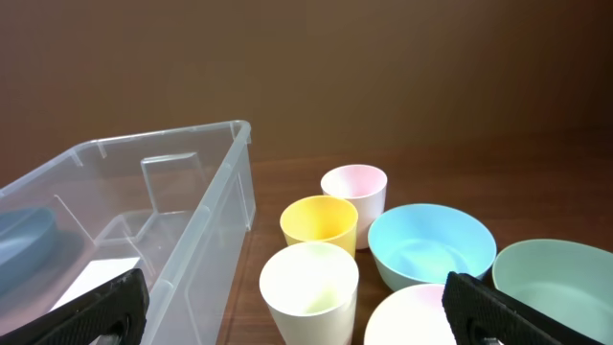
Question: Which image half, left or right, should the arm drop a lid in so it is on the other side from the part of the mint green round bowl located at 552,273?
Answer: left

Question: If someone accidentally deleted half the image and the part of the pale pink round plastic bowl located at 407,321 survived, which half went, left or right?
Answer: left

Question: If you counted objects on each side of the photo's vertical midline, which side's count, left or right, would leave out the pale pink round plastic bowl located at 407,321?
Answer: left

Question: Starting at the middle of the photo, does the path to the blue bowl located at 428,241 head towards or away from the left border?
Answer: away from

